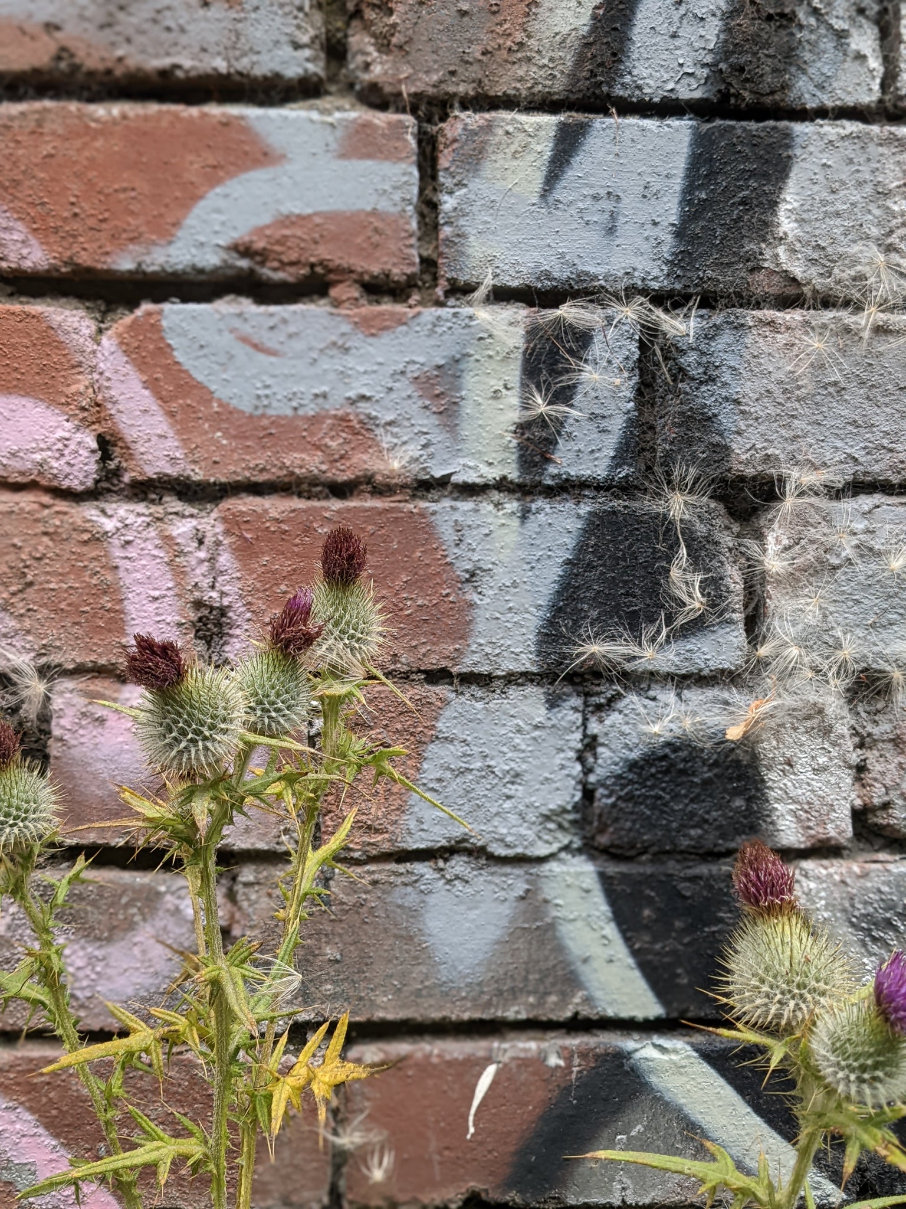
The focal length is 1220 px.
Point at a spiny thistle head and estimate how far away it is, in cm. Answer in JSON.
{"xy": [782, 971], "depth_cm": 39.0}
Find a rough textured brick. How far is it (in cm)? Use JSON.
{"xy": [364, 394], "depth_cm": 49.1}
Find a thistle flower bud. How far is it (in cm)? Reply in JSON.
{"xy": [345, 606], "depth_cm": 40.7}
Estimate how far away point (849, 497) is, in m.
0.505
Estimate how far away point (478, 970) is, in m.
0.487
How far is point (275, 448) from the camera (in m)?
0.491
